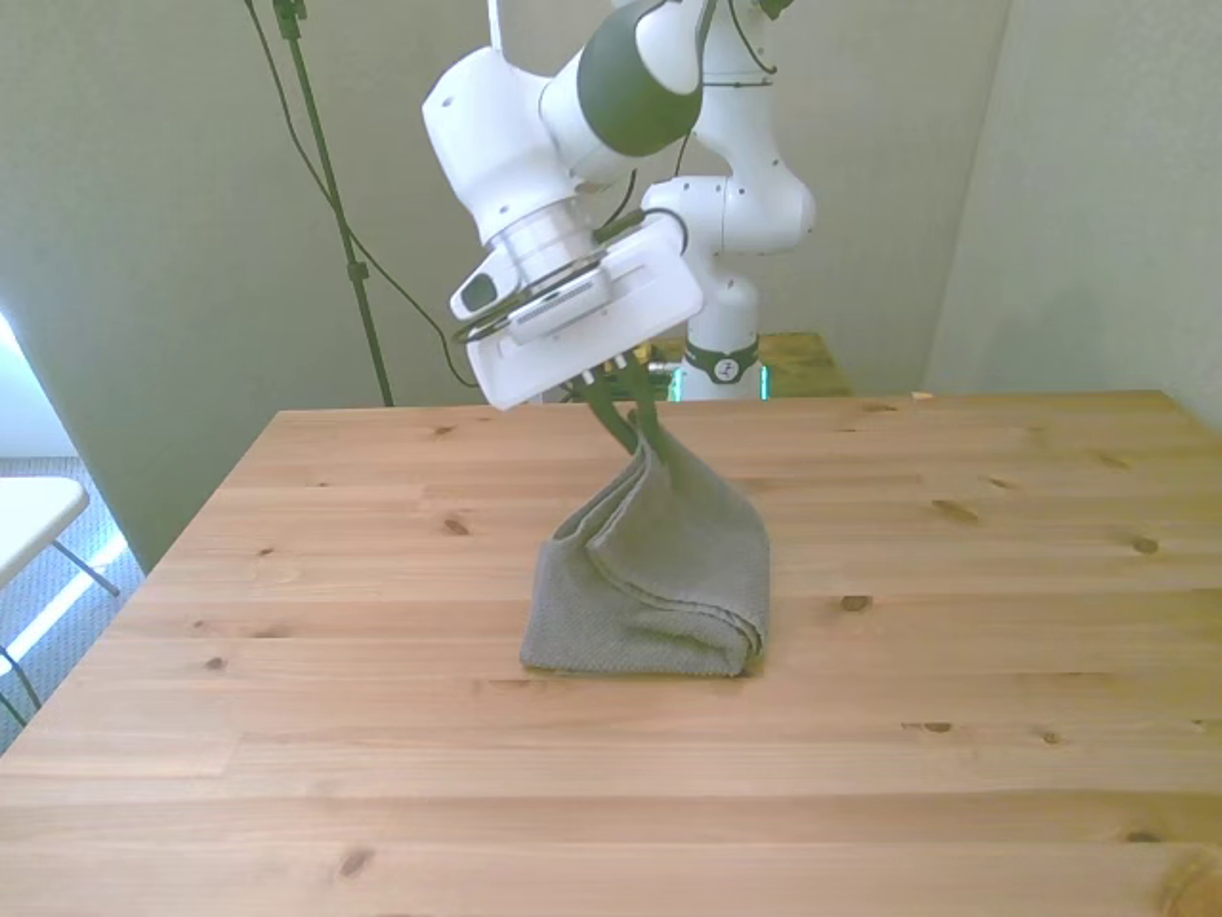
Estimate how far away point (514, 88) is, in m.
0.576
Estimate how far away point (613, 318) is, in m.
0.611
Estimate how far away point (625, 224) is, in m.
0.603
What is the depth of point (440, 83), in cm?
56.3
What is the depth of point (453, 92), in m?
0.559
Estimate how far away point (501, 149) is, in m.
0.564
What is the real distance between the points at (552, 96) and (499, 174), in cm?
8.5
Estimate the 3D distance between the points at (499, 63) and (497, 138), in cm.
6.2
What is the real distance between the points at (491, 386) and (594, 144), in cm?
20.9
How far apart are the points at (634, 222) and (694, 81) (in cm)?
11.0
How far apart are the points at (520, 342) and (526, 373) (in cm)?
2.6
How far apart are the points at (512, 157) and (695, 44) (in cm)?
16.7
